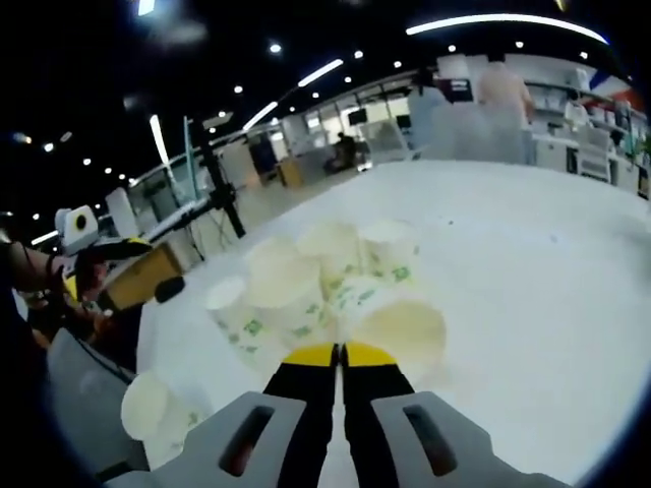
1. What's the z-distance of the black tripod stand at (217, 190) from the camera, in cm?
Approx. 62.4 cm.
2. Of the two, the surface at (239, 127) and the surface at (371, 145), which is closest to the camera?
The surface at (371, 145).
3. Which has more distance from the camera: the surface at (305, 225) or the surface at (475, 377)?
The surface at (305, 225).
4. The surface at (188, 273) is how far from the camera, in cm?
Approx. 48.8 cm.
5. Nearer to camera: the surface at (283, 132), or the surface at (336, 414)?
The surface at (336, 414).
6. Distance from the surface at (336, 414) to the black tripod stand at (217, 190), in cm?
Approx. 70.7 cm.
